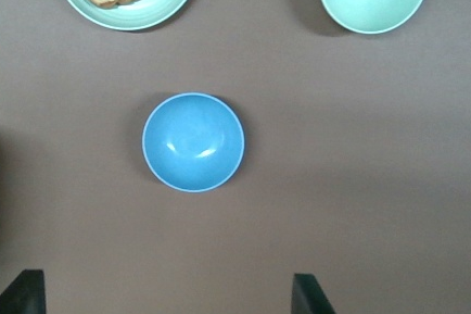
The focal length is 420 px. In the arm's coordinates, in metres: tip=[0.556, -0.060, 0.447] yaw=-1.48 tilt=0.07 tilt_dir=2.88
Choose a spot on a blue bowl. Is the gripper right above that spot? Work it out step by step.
Blue bowl: at (193, 138)
Spot straight below the gripper: (195, 133)
Offset right in the picture ≈ -0.004 m
Offset up in the picture ≈ -0.008 m
Picture right, in the arm's axes = (cos(yaw), sin(yaw)) = (cos(-1.48), sin(-1.48)) = (0.091, -0.996)
Picture up, in the arm's axes = (-sin(yaw), cos(yaw)) = (0.996, 0.091)
Move = offset right * picture right + offset up * picture up = -0.004 * (0.091, -0.996) + (-0.008) * (0.996, 0.091) = (-0.008, 0.003) m
Goal = tip + move = (0.556, -0.060) + (-0.008, 0.003) = (0.548, -0.057) m
Length of the move = sqrt((-0.008)^2 + 0.003^2) = 0.009 m
Lined up (within 0.02 m)? 0.009 < 0.02, so yes
